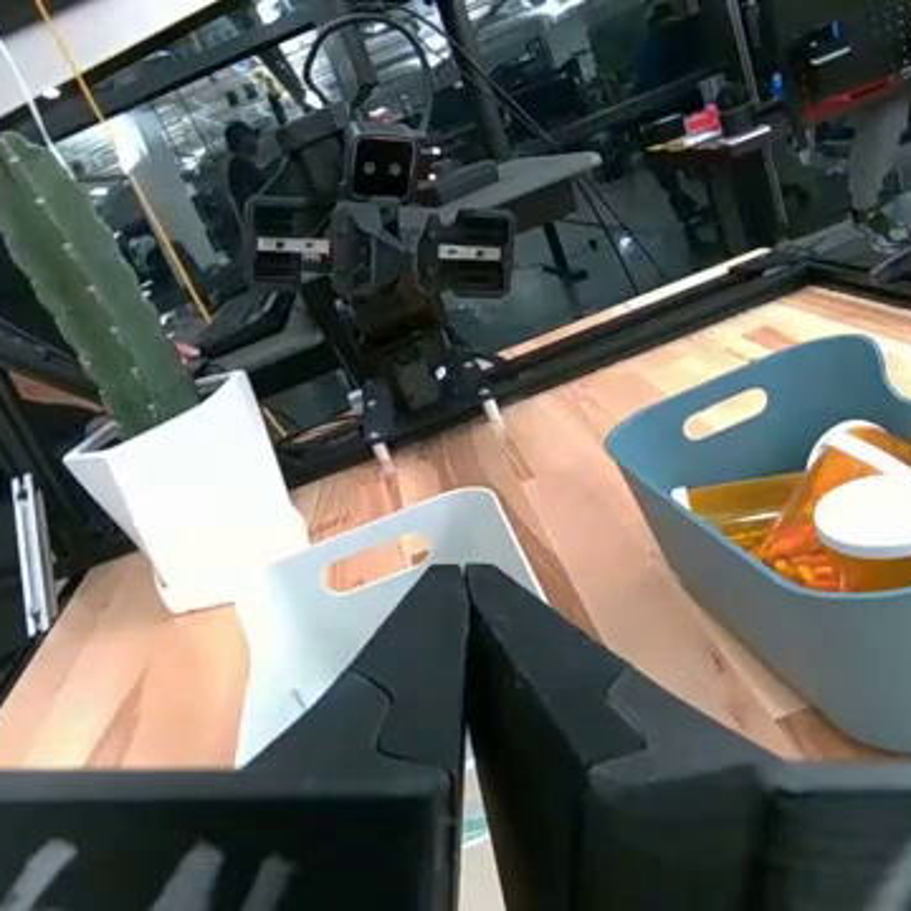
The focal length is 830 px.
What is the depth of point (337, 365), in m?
1.127
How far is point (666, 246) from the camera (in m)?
3.570
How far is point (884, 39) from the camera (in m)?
2.143
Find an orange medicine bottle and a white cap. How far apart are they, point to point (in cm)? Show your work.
Orange medicine bottle: pixel (859, 451), depth ~ 34.1 cm
White cap: pixel (892, 514), depth ~ 28.8 cm
Difference across the image ~ 2.9 cm
Depth difference = 34.1 - 28.8 = 5.3 cm
Straight-line distance = sqrt(difference across the image**2 + depth difference**2) = sqrt(2.9**2 + 5.3**2) = 6.0 cm
